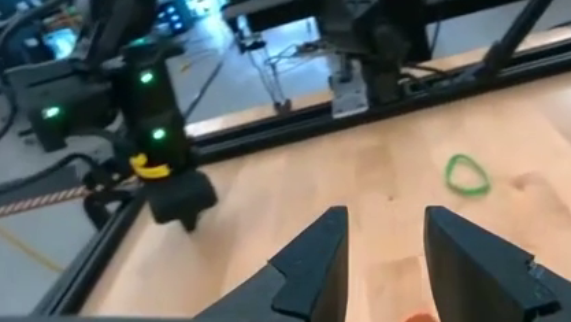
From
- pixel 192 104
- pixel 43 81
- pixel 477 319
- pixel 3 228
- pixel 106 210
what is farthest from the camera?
pixel 192 104

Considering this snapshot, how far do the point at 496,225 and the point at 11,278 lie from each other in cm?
250.2

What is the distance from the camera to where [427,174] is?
1.568 ft

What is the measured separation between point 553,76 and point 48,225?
2797 mm

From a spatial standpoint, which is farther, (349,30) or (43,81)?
(349,30)

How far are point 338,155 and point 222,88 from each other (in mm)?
3333

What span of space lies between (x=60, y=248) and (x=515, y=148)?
2.465 meters

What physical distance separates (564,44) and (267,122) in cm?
45.7

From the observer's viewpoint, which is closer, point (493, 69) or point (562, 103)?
point (562, 103)

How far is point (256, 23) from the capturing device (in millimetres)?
997

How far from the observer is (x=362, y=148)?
573mm

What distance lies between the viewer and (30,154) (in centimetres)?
391.4

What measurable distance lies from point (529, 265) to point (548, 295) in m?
0.010

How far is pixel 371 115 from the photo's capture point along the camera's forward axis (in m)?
0.625

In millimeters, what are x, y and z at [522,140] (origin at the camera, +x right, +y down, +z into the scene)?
(267, -23, 468)

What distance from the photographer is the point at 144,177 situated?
48.4 centimetres

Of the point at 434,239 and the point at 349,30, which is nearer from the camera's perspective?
the point at 434,239

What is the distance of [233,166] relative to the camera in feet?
2.149

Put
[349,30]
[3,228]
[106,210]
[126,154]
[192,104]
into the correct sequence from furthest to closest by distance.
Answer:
[192,104]
[3,228]
[106,210]
[349,30]
[126,154]

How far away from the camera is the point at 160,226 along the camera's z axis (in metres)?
0.580

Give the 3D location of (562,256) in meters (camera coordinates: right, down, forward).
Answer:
(0.219, 0.077, 0.324)

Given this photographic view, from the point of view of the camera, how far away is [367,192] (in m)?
0.490

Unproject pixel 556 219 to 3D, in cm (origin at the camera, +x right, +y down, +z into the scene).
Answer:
(23.5, 5.2, 35.6)
